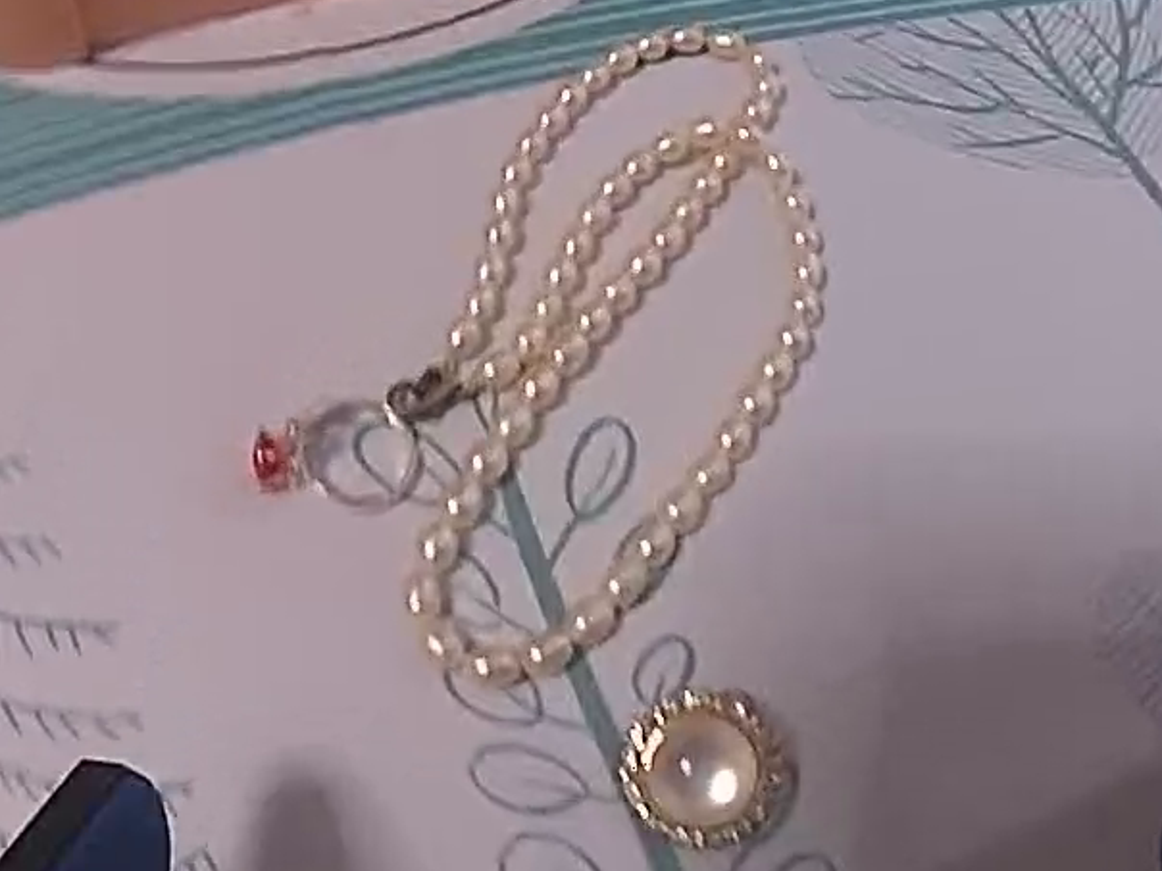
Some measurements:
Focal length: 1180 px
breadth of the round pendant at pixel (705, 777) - 2.1cm
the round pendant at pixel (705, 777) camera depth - 14.2cm
